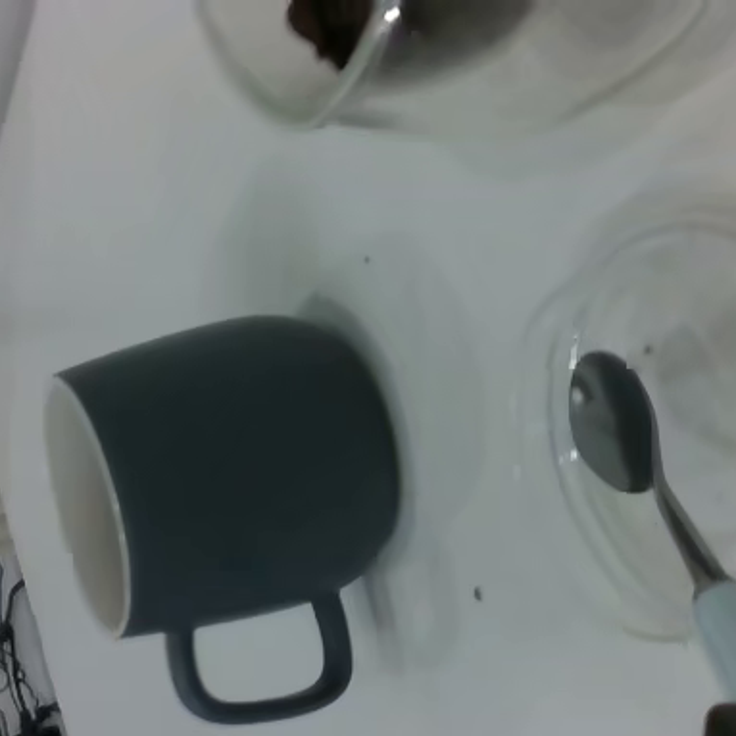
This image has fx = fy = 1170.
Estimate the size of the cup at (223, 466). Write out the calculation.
Actual size: about 12.0 cm
Edges: (189, 330), (286, 718)
Size in the image = sqrt((286 - 189)^2 + (718 - 330)^2) = 400 px
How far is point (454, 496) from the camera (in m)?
0.326
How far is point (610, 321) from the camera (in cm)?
25.5
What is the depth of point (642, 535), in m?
0.258
